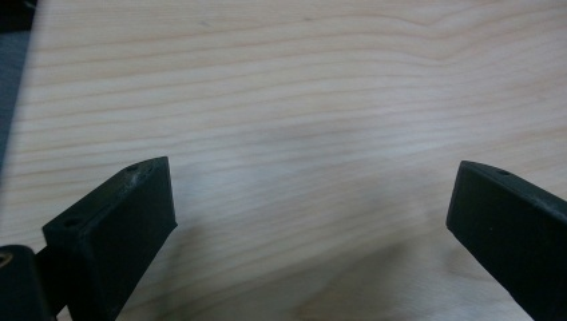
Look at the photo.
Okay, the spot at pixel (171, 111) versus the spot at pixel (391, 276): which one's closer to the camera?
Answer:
Going with the spot at pixel (391, 276).
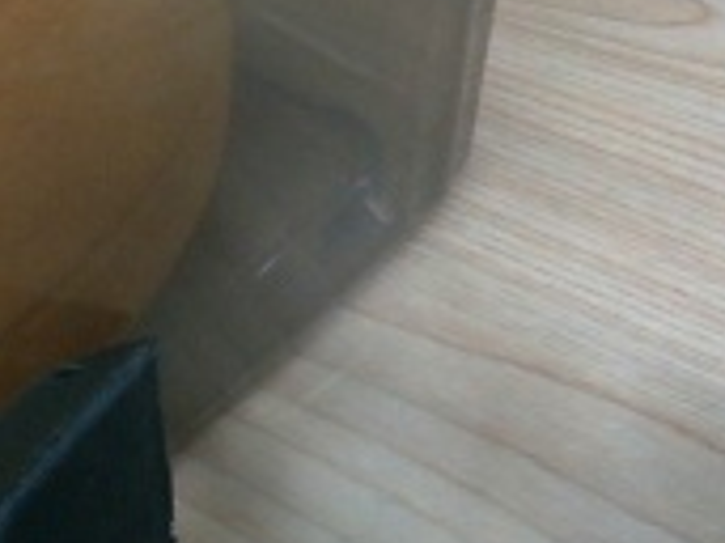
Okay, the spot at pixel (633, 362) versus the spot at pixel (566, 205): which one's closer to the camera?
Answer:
Going with the spot at pixel (633, 362).
